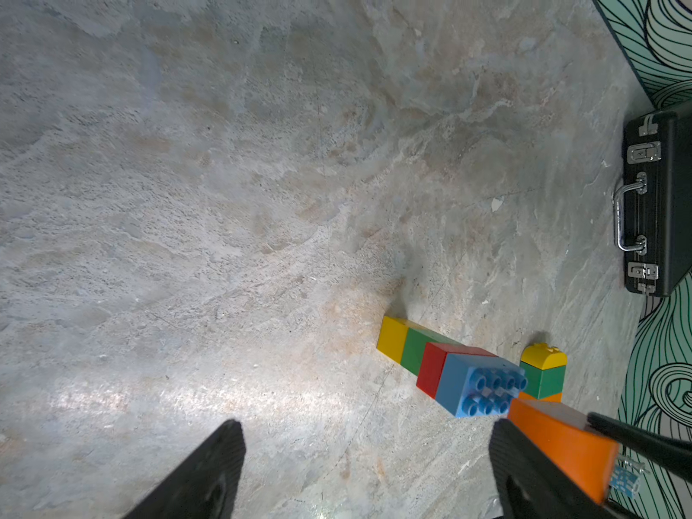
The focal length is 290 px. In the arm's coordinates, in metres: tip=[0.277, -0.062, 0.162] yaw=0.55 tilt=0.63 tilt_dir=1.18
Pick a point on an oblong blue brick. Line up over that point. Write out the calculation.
Oblong blue brick: at (480, 387)
Going straight down, the gripper lands at: (266, 313)
Error right in the image ≈ 0.103 m
Error up in the image ≈ -0.031 m
Image right, in the arm's axes = (cos(yaw), sin(yaw)) = (cos(0.55), sin(0.55)) = (0.853, 0.523)
Image up, in the arm's axes = (-sin(yaw), cos(yaw)) = (-0.523, 0.853)
Move = error right × image right + error up × image up = 0.103 × (0.853, 0.523) + (-0.031) × (-0.523, 0.853) = (0.104, 0.027) m
New position = tip + move = (0.277, -0.062) + (0.104, 0.027) = (0.381, -0.035) m
Distance to move = √(0.104² + 0.027²) = 0.107 m
Lined up before the move (within 0.02 m)? 0.107 ≥ 0.02, so no
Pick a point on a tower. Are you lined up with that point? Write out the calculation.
Tower: at (440, 364)
Going straight down, the gripper lands at: (266, 313)
Error right in the image ≈ 0.094 m
Error up in the image ≈ -0.025 m
Image right, in the arm's axes = (cos(yaw), sin(yaw)) = (cos(0.55), sin(0.55)) = (0.853, 0.523)
Image up, in the arm's axes = (-sin(yaw), cos(yaw)) = (-0.523, 0.853)
Move = error right × image right + error up × image up = 0.094 × (0.853, 0.523) + (-0.025) × (-0.523, 0.853) = (0.093, 0.028) m
New position = tip + move = (0.277, -0.062) + (0.093, 0.028) = (0.370, -0.034) m
Distance to move = √(0.093² + 0.028²) = 0.097 m
Lined up (within 0.02 m)? 0.097 ≥ 0.02, so no
